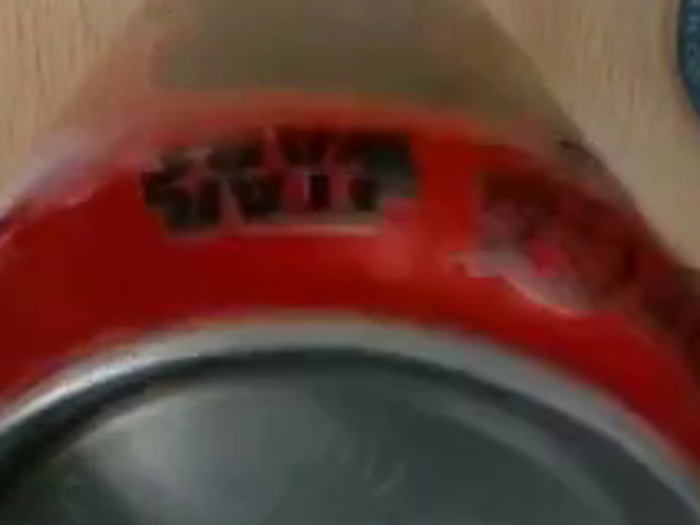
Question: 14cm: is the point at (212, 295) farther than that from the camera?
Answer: nope

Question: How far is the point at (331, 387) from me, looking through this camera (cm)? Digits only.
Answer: 7

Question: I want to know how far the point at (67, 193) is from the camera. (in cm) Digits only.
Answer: 7

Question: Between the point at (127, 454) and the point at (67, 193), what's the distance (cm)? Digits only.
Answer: 2

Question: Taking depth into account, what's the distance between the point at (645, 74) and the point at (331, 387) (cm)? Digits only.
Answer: 15

